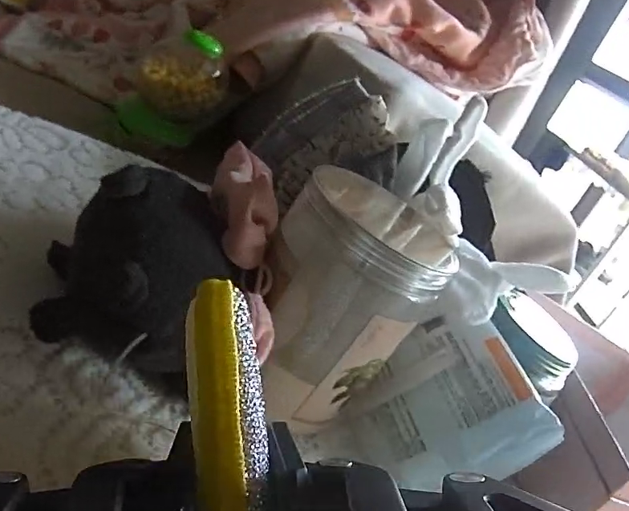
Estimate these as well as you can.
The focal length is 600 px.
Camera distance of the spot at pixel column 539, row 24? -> 71.9cm
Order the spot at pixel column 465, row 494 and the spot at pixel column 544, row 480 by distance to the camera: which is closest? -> the spot at pixel column 465, row 494
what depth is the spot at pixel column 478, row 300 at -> 25.7cm
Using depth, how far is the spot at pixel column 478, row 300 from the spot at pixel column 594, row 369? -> 31.3cm
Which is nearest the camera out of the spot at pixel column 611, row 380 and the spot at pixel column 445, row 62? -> the spot at pixel column 611, row 380
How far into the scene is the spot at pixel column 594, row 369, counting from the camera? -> 49.7cm
